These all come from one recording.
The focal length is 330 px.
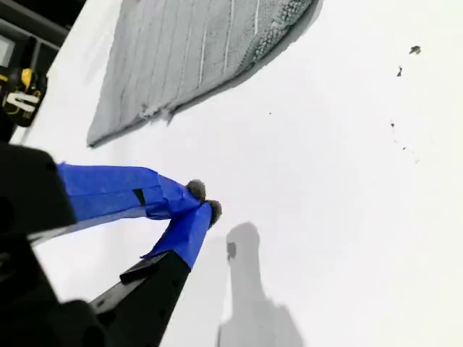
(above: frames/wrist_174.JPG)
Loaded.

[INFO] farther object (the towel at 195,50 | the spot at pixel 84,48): the spot at pixel 84,48
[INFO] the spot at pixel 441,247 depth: 99 millimeters
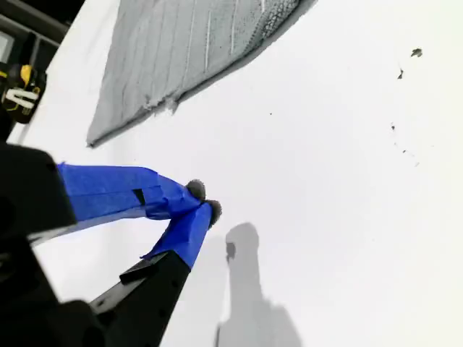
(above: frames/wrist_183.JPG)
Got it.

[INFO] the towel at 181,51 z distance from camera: 252 millimeters
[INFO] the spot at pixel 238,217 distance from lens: 163 millimeters
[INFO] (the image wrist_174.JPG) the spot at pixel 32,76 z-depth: 640 millimeters
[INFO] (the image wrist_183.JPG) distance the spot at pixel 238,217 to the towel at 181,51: 152 millimeters
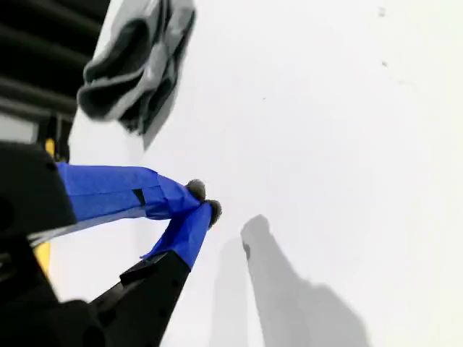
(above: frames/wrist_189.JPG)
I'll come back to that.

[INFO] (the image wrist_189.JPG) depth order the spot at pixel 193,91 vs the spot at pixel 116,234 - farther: the spot at pixel 116,234
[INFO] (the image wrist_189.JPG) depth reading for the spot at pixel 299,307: 124 millimeters
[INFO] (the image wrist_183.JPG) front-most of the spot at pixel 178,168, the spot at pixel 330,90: the spot at pixel 330,90
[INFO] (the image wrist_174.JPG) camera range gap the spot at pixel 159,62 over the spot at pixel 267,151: 114 millimeters
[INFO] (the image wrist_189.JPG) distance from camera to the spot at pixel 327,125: 129 millimeters
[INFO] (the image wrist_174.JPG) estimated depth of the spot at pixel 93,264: 264 millimeters
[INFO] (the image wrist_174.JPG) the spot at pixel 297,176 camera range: 145 millimeters
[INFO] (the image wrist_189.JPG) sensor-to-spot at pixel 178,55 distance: 254 millimeters
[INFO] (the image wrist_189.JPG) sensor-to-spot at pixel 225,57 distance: 201 millimeters
